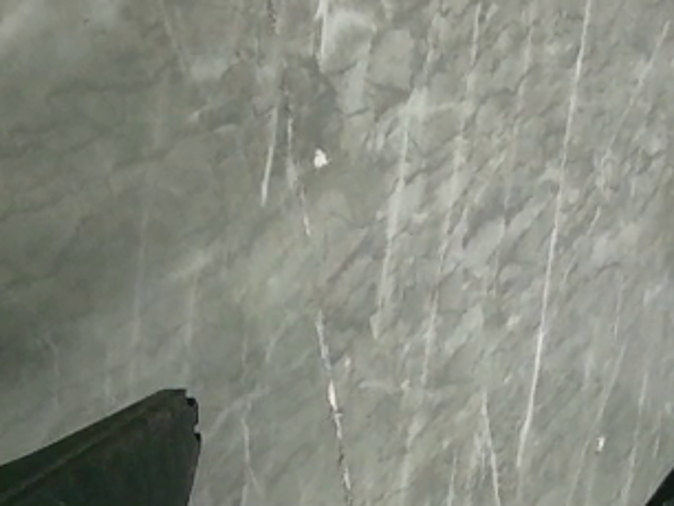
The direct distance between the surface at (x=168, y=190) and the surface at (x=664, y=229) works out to 31.0 cm.
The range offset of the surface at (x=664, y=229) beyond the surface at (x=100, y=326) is 23.8 cm.
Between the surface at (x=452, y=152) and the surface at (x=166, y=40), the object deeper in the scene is the surface at (x=452, y=152).
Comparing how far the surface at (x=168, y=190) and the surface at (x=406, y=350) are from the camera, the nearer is the surface at (x=168, y=190).
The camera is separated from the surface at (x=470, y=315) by 30.7 cm.
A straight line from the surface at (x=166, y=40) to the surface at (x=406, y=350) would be 12.7 cm long.
